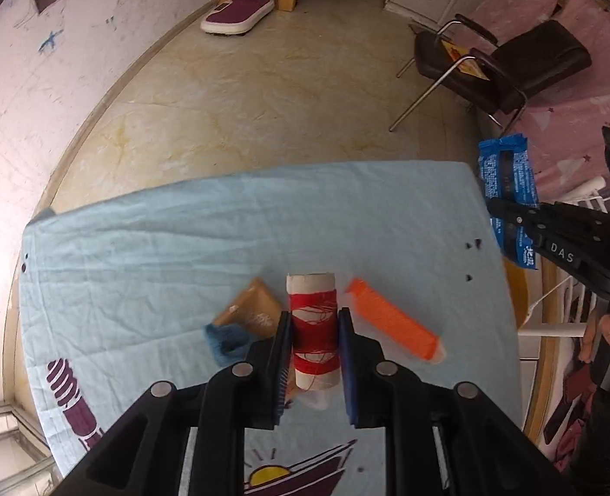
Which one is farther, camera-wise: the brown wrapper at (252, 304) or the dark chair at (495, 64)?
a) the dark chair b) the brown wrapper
a
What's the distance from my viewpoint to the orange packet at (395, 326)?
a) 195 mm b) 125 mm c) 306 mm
a
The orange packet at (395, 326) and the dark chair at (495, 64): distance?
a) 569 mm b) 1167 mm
b
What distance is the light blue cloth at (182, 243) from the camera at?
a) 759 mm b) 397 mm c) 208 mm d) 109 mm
c
